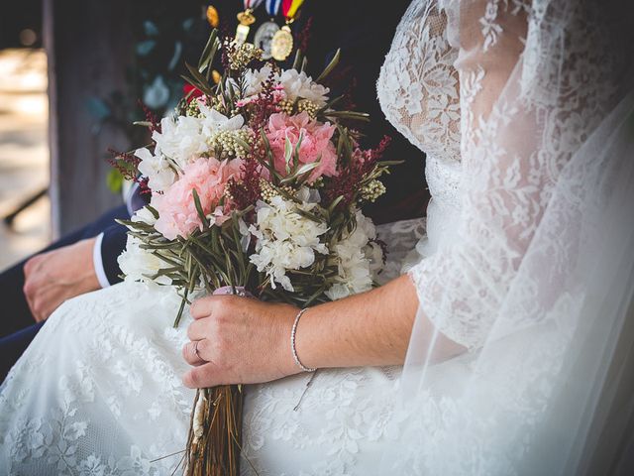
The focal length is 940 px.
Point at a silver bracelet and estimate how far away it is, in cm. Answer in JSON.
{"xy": [293, 343], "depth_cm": 94.0}
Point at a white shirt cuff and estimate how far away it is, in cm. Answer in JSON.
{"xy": [99, 263], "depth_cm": 123.5}
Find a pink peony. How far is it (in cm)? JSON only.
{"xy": [183, 198], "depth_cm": 92.3}
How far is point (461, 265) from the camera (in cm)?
83.5
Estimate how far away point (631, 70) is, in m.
0.801
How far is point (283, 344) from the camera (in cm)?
94.3
